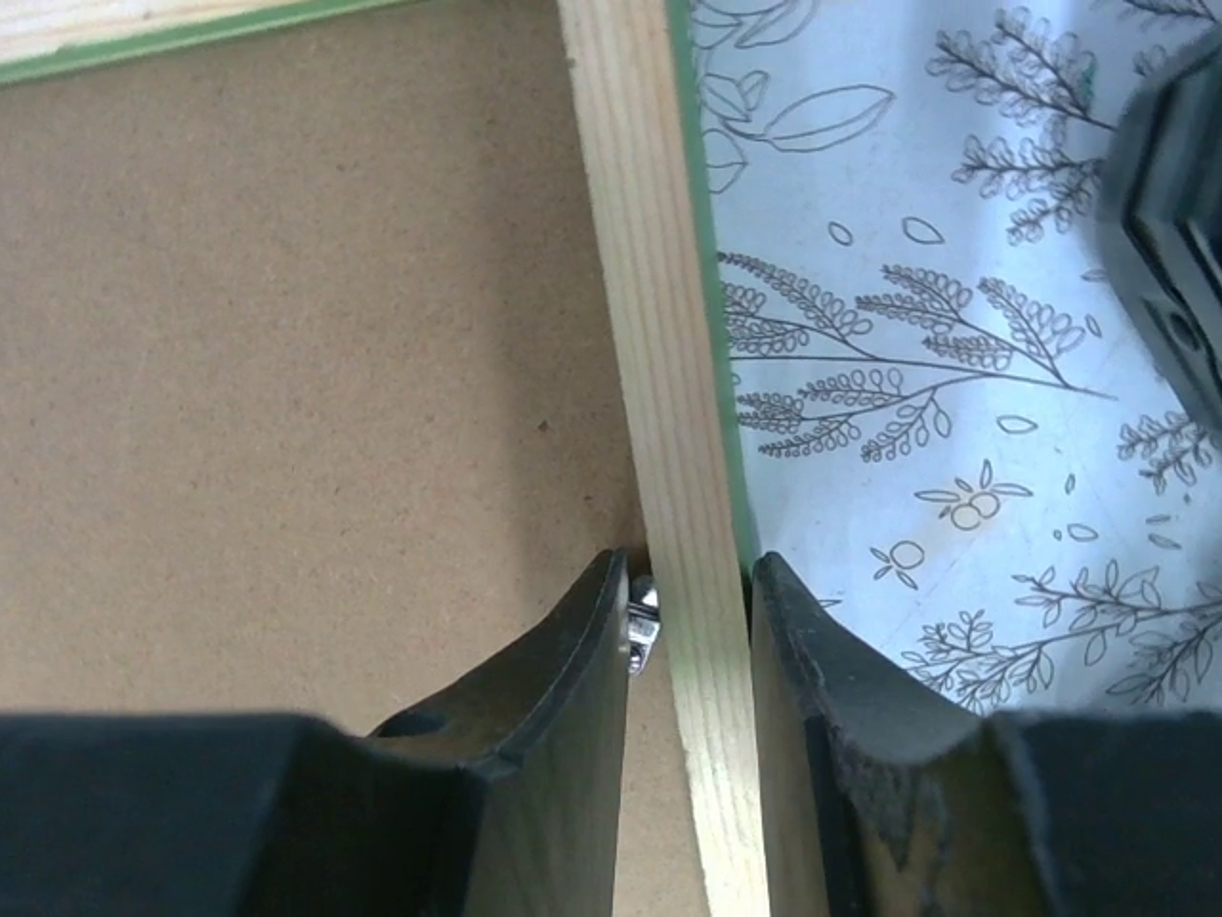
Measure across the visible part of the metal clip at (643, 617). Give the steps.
Actual span ≈ 1.8 cm
Endpoints: (643, 575), (643, 669)
Apparent span = 669 - 575 = 94 px
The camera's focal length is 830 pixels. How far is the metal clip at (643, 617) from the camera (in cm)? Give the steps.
Distance from the camera = focal length × actual span / apparent span = 830 × 1.8 / 94 = 15.9 cm
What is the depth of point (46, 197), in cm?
14.5
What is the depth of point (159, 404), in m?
0.15
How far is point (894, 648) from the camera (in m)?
0.16
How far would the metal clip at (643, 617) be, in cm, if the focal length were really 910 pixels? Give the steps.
Distance from the camera = focal length × actual span / apparent span = 910 × 1.8 / 94 = 17.4 cm
